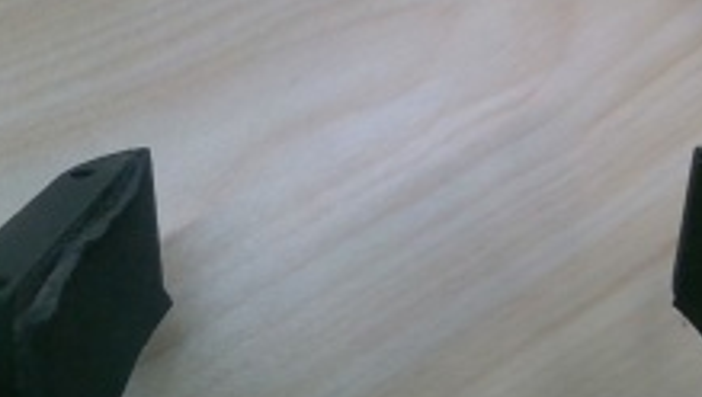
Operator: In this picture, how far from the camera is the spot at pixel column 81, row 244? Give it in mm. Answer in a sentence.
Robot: The spot at pixel column 81, row 244 appears at a camera distance of 73 millimeters.
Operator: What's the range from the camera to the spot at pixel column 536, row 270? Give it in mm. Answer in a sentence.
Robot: Along the camera's viewing axis, the spot at pixel column 536, row 270 is 127 millimeters out.
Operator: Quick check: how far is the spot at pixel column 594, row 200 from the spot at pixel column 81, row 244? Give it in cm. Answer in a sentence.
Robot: A straight line from the spot at pixel column 594, row 200 to the spot at pixel column 81, row 244 would be 9.5 centimeters long.
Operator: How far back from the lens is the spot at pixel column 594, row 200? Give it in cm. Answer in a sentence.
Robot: Looking through the camera, the spot at pixel column 594, row 200 is about 13.2 centimeters away.
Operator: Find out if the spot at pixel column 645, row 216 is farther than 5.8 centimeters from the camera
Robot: yes
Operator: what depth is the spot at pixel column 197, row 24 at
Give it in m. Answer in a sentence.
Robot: In this image, the depth of the spot at pixel column 197, row 24 is roughly 0.134 meters.
